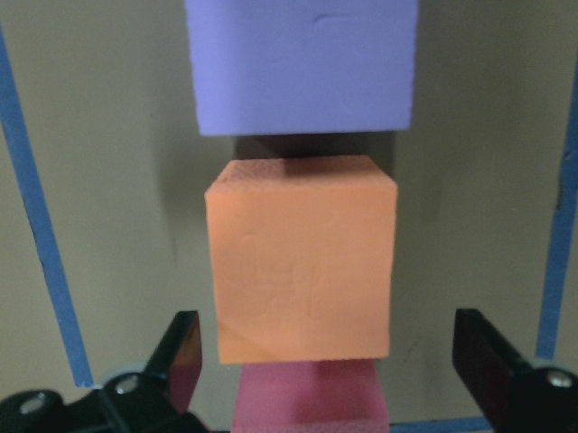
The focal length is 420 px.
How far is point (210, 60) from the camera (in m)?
0.111
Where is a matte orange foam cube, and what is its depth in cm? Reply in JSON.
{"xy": [302, 229], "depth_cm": 12.8}
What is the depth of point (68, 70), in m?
0.172
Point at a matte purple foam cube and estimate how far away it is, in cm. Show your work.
Position in the image: (284, 67)
Edge pixels: (192, 67), (413, 67)
Size in pixels = 413 − 192 = 221 px
True size ≈ 5.9 cm
Depth = focal length × true size ÷ size in pixels = 420 × 5.9 ÷ 221 = 11.2 cm
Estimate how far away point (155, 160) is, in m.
0.184
